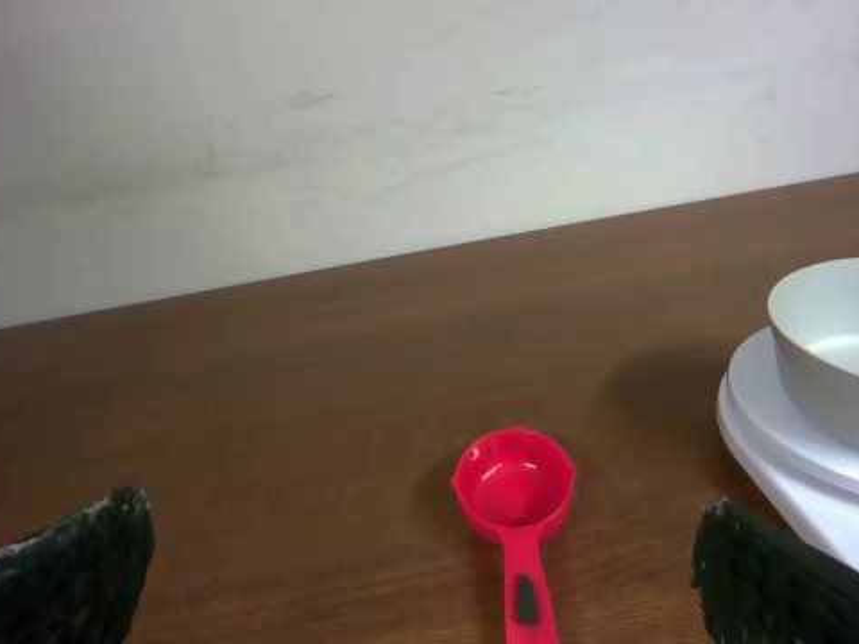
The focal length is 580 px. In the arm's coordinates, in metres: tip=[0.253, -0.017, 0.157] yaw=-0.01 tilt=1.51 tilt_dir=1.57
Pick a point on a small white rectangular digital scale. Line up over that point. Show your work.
Small white rectangular digital scale: at (827, 482)
Going straight down, the gripper lands: below the picture
Gap right in the picture: about 0.156 m
Gap up in the picture: about 0.125 m
Picture right, in the arm's axes = (cos(yaw), sin(yaw)) = (cos(-0.01), sin(-0.01)) = (1.000, -0.010)
Picture up, in the arm's axes = (-sin(yaw), cos(yaw)) = (0.010, 1.000)
Move = gap right * picture right + gap up * picture up = 0.156 * (1.000, -0.010) + 0.125 * (0.010, 1.000) = (0.157, 0.123) m
Goal = tip + move = (0.253, -0.017) + (0.157, 0.123) = (0.410, 0.106) m
Length of the move = sqrt(0.157^2 + 0.123^2) = 0.199 m
Lined up before the move (within 0.02 m)? 0.199 >= 0.02, so no
